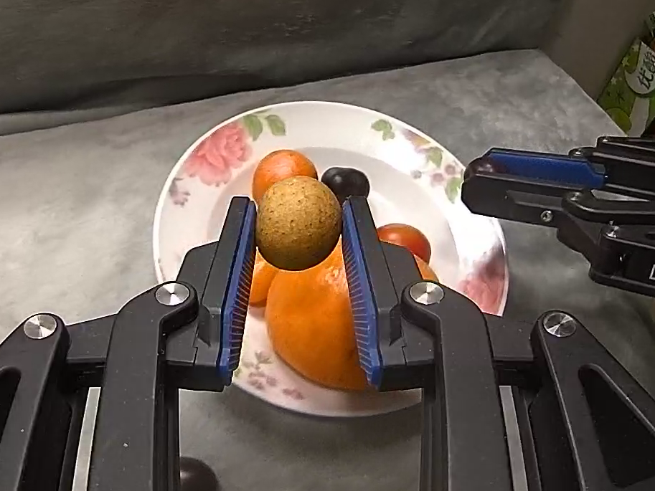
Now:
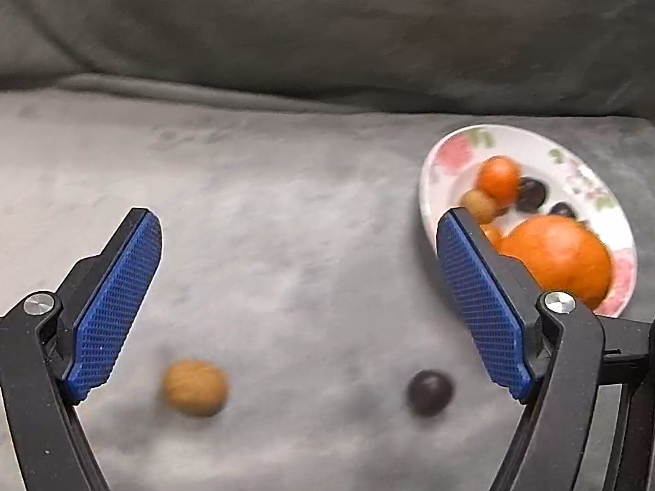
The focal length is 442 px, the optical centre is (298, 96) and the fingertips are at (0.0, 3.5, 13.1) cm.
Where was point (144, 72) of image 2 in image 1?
out of view
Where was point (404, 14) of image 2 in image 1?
out of view
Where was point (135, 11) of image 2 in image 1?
out of view
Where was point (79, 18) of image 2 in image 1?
out of view
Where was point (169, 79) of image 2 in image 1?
out of view
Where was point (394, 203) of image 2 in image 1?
[147, 229]
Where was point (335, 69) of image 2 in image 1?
[76, 69]
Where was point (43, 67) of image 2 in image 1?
out of view
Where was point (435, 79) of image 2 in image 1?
[208, 55]
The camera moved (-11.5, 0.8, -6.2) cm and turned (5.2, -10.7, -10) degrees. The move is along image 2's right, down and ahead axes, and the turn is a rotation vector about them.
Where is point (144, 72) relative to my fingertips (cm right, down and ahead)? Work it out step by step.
In image 1: out of view, so can't triangulate
Depth ≈ 32.5 cm
Right of the camera ≈ -11.9 cm
Down from the camera ≈ -1.9 cm
Offset = (right, down, depth) − fingertips = (-11.9, -1.9, 32.5) − (0.0, 3.5, 13.1) = (-11.9, -5.4, 19.4) cm
Between the fingers? no
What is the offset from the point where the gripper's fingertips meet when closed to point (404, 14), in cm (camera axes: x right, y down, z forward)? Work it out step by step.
In image 1: out of view, so can't triangulate
Depth ≈ 30.6 cm
Right of the camera ≈ 7.6 cm
Down from the camera ≈ -5.9 cm
Offset = (right, down, depth) − fingertips = (7.6, -5.9, 30.6) − (0.0, 3.5, 13.1) = (7.6, -9.4, 17.5) cm
Between the fingers? no
